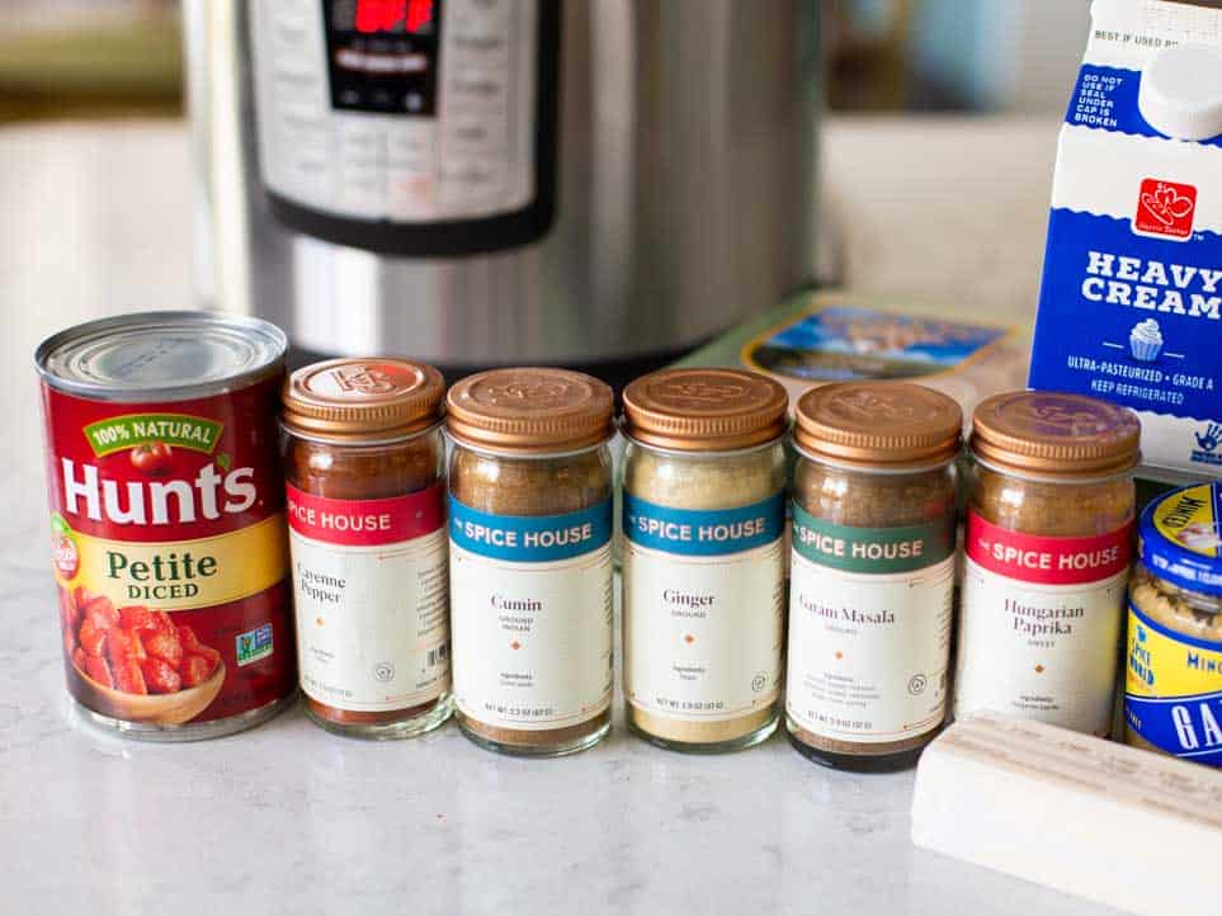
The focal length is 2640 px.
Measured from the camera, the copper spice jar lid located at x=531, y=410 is 75.6 centimetres away.
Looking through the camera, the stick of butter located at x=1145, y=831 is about 70.8 centimetres away.
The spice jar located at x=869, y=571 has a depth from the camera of 75.6 centimetres.
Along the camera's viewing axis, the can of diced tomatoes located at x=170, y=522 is 76.5 centimetres out.
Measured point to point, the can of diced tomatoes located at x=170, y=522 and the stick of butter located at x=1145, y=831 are 29.2 centimetres apart.
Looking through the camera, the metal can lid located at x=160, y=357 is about 79.5 centimetres away.
